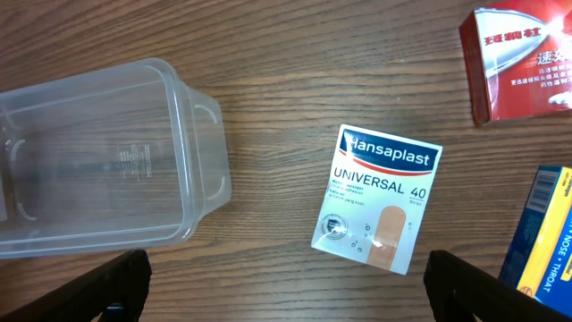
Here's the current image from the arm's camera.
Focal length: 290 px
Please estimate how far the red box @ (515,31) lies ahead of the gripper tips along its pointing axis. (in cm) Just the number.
16
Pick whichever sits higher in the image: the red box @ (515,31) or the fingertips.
the red box @ (515,31)
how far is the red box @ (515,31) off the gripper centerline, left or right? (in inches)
7 right
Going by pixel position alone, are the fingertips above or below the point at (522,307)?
above
